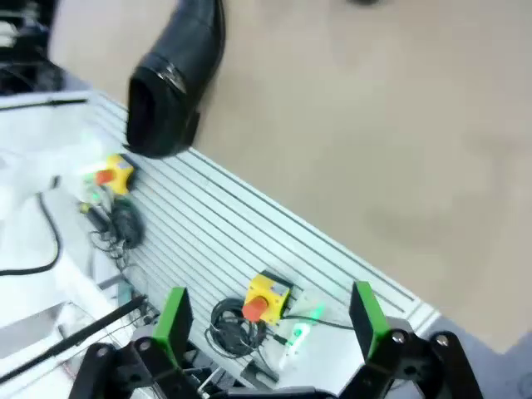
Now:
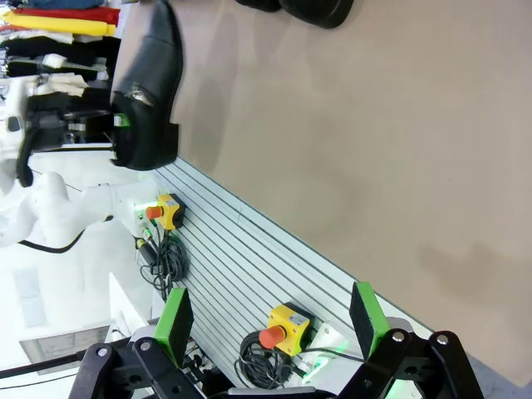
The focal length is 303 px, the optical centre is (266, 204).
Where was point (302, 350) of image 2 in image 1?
[281, 317]
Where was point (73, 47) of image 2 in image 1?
out of view
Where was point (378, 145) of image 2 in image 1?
[399, 135]
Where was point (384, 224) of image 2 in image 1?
[396, 212]
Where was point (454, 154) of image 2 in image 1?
[472, 156]
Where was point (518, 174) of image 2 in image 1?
[523, 183]
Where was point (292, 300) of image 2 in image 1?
[266, 267]
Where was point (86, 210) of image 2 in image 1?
[30, 181]
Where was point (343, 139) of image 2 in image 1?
[361, 123]
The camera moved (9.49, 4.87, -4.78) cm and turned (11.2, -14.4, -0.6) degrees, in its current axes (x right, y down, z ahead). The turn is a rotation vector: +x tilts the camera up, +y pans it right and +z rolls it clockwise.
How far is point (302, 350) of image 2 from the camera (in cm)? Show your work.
Match in image 1: (281, 317)
Lens distortion: too large to triangulate
Estimated depth ≈ 55.6 cm
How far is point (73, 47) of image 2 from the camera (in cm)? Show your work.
Match in image 1: out of view, so can't triangulate
Estimated depth ≈ 134.7 cm
